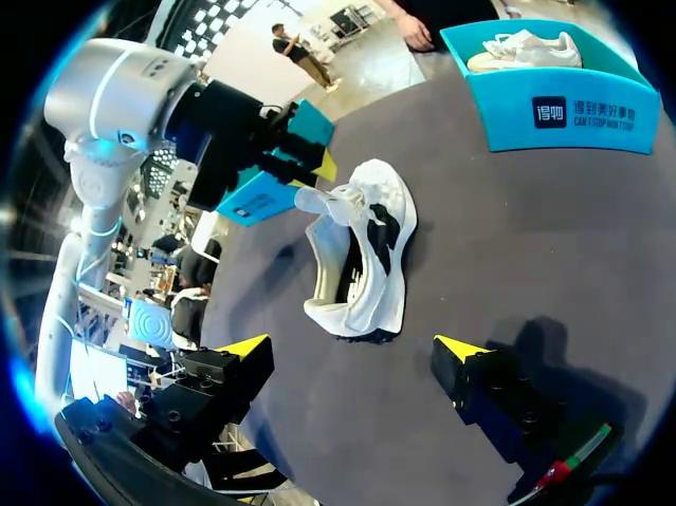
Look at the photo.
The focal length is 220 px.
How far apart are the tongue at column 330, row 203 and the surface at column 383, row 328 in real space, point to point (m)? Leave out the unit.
0.164
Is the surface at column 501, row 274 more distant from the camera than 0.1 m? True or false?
true
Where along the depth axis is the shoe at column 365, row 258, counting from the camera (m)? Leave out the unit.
0.244
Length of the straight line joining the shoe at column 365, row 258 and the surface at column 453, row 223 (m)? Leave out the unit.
0.139
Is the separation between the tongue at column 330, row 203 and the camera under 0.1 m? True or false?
false
